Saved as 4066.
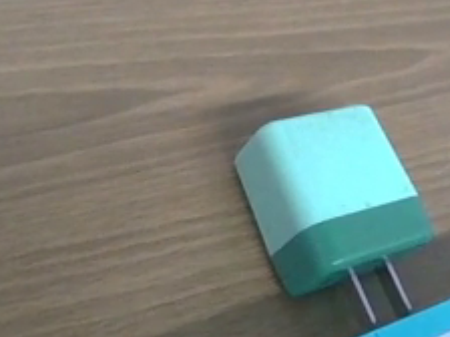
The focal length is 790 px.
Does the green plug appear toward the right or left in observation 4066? right
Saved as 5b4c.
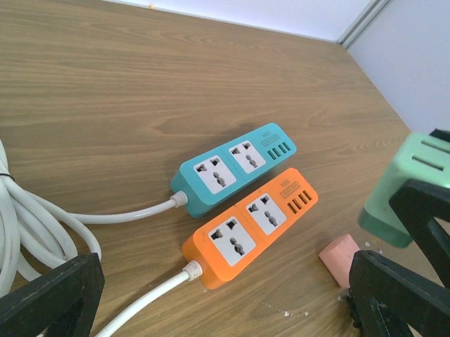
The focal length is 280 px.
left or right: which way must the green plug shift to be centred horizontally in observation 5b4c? left
